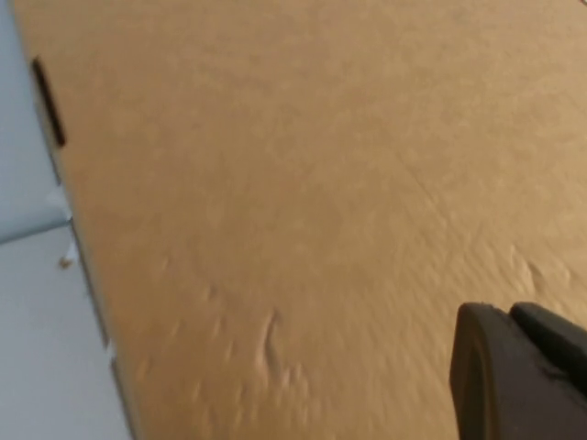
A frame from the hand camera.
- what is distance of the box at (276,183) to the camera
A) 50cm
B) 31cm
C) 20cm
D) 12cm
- C)
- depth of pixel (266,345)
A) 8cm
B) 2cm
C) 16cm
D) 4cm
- C)
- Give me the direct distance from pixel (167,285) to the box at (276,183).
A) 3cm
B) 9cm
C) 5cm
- C)
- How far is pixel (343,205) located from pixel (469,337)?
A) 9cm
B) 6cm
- A)
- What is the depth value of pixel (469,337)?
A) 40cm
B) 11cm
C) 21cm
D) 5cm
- B)
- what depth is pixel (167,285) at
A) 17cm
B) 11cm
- A)
